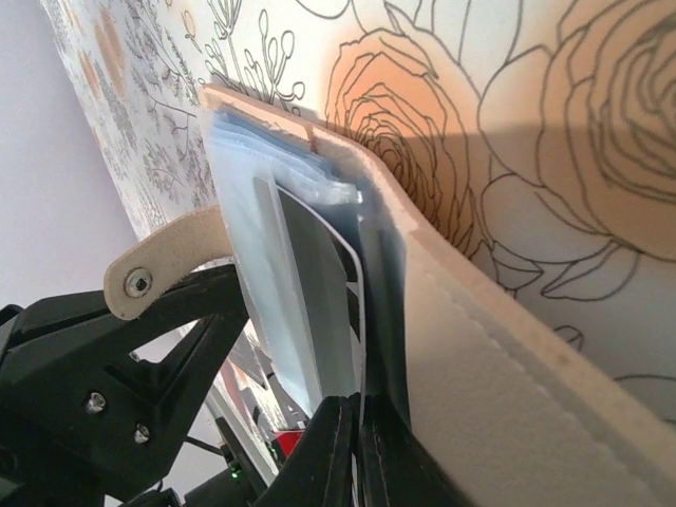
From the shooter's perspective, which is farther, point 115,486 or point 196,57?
point 115,486

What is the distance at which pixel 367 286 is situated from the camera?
0.271 ft

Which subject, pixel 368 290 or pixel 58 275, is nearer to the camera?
pixel 368 290

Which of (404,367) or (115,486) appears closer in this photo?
(404,367)

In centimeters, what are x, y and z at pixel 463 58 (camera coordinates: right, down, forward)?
(1.5, -2.3, 5.3)

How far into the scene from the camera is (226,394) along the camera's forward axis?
0.419 meters

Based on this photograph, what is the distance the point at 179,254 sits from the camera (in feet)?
0.486

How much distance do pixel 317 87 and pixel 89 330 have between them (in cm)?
11.5

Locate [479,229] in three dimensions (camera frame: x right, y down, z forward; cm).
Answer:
(1.9, -0.3, 6.1)

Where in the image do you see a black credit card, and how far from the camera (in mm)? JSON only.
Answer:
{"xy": [321, 264], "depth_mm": 100}

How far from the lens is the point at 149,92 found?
20.5cm

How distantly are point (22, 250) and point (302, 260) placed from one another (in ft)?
2.040

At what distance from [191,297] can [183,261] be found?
16mm

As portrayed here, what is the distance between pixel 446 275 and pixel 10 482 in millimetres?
136

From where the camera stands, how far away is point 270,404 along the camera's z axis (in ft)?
0.810

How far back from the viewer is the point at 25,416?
0.139 meters

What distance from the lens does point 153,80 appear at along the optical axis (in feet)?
0.628

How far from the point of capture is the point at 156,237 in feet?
0.470
